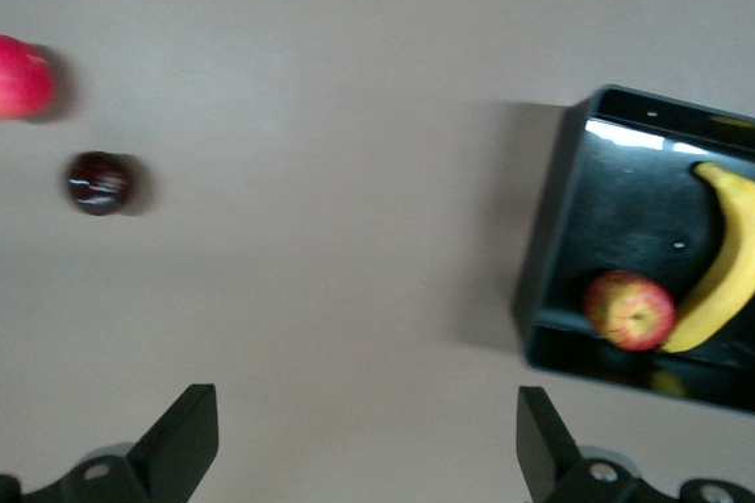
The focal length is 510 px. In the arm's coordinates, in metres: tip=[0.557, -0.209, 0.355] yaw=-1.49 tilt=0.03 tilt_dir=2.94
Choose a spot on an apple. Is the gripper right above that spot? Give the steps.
Apple: at (626, 310)
Spot straight below the gripper: (391, 240)
Gap right in the image ≈ 0.210 m
Gap up in the image ≈ -0.056 m
Image right, in the arm's axes = (cos(yaw), sin(yaw)) = (cos(-1.49), sin(-1.49)) = (0.081, -0.997)
Image up, in the arm's axes = (-sin(yaw), cos(yaw)) = (0.997, 0.081)
Move = gap right * image right + gap up * image up = 0.210 * (0.081, -0.997) + (-0.056) * (0.997, 0.081) = (-0.039, -0.214) m
New position = tip + move = (0.557, -0.209) + (-0.039, -0.214) = (0.518, -0.423) m
Length of the move = sqrt((-0.039)^2 + (-0.214)^2) = 0.218 m
Lined up (within 0.02 m)? 0.218 >= 0.02, so no
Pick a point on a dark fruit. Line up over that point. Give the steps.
Dark fruit: at (99, 182)
Spot straight below the gripper: (391, 240)
Gap right in the image ≈ -0.263 m
Gap up in the image ≈ 0.067 m
Image right, in the arm's axes = (cos(yaw), sin(yaw)) = (cos(-1.49), sin(-1.49)) = (0.081, -0.997)
Image up, in the arm's axes = (-sin(yaw), cos(yaw)) = (0.997, 0.081)
Move = gap right * image right + gap up * image up = -0.263 * (0.081, -0.997) + 0.067 * (0.997, 0.081) = (0.045, 0.268) m
New position = tip + move = (0.557, -0.209) + (0.045, 0.268) = (0.602, 0.059) m
Length of the move = sqrt(0.045^2 + 0.268^2) = 0.272 m
Lined up before the move (within 0.02 m)? 0.272 >= 0.02, so no
